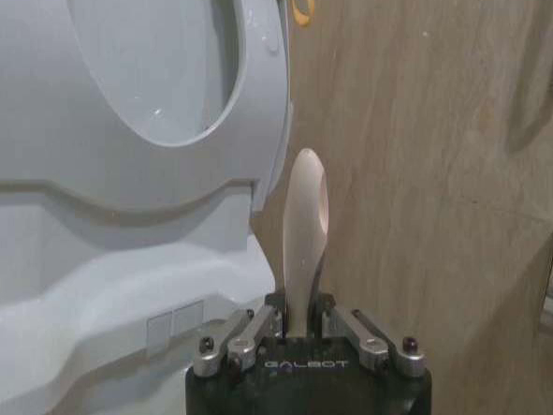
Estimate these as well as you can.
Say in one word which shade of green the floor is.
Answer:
Beige
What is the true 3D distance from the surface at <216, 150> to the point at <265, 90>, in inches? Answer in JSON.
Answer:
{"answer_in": 3.8}
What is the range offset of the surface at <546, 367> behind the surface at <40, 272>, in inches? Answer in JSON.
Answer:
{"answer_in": 8.0}
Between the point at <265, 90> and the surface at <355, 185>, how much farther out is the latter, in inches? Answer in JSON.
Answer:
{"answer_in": 11.2}
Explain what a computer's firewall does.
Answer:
It monitors network traffic and blocks connections that aren't allowed.
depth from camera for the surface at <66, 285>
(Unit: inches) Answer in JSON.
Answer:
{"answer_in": 12.5}
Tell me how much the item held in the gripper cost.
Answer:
Can't tell from the photo
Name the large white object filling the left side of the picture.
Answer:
A toilet
